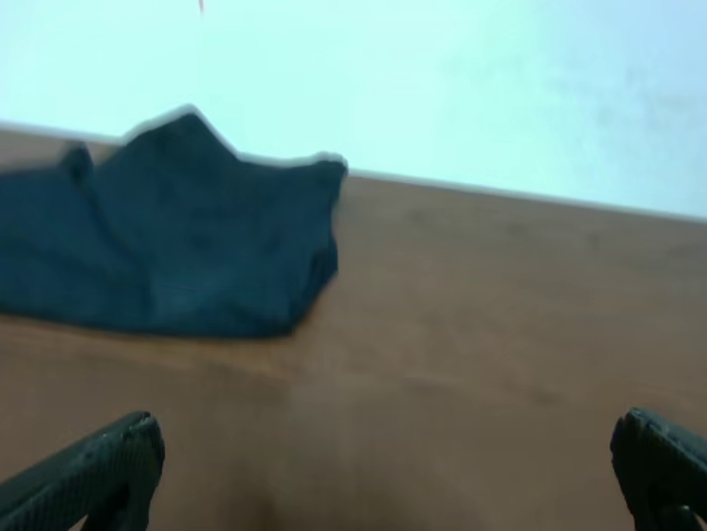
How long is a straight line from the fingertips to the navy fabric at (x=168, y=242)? My estimate: 31.1 cm.
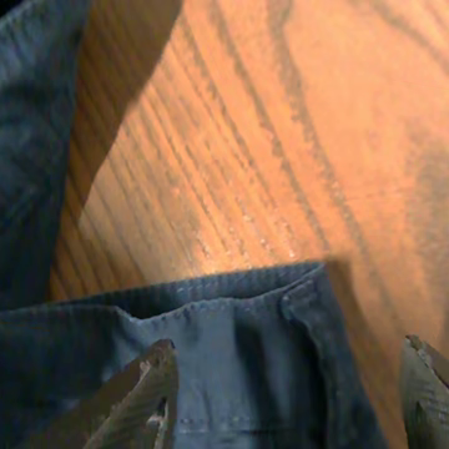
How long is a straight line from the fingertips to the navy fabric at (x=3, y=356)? My estimate: 10.0 cm.
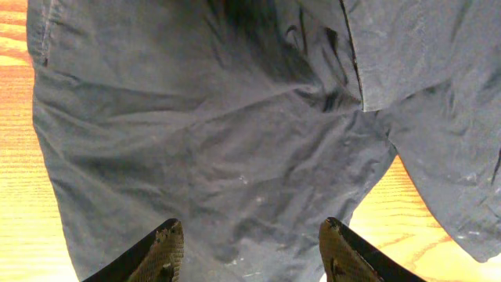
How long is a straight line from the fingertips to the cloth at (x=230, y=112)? My estimate: 13.7 cm.
